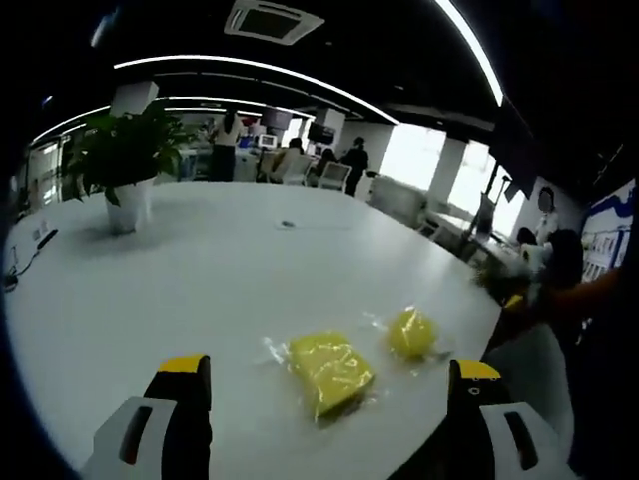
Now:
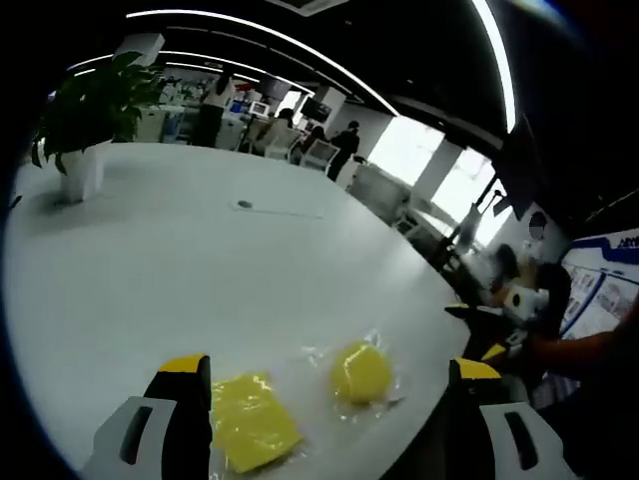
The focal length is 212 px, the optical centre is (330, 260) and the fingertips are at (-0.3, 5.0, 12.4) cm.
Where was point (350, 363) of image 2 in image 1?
[407, 325]
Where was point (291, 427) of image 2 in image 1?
[369, 367]
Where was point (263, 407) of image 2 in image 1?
[343, 350]
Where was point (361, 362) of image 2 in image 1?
[415, 323]
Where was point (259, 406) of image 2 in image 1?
[340, 349]
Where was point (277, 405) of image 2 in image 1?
[355, 349]
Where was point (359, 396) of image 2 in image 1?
[416, 351]
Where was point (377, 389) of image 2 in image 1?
[430, 344]
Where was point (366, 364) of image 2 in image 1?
[420, 325]
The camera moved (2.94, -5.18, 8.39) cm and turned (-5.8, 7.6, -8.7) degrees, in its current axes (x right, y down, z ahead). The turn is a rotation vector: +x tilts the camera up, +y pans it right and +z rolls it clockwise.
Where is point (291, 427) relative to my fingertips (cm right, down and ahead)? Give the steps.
Same point in image 1: (369, 367)
Lens distortion: too large to triangulate
Depth by eye: about 14.2 cm
Right of the camera: about -3.5 cm
Down from the camera: about 14.7 cm
From the fingertips = (right, down, depth) - fingertips = (-3.5, 14.7, 14.2) - (-0.3, 5.0, 12.4) = (-3.2, 9.7, 1.8) cm
Would the fingertips close on that exact spot? no
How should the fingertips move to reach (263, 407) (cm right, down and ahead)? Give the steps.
Same point in image 1: (343, 350)
Lens distortion: too large to triangulate
Depth by eye: about 14.6 cm
Right of the camera: about -5.9 cm
Down from the camera: about 12.8 cm
From the fingertips = (right, down, depth) - fingertips = (-5.9, 12.8, 14.6) - (-0.3, 5.0, 12.4) = (-5.6, 7.8, 2.2) cm
Would the fingertips close on that exact spot? no
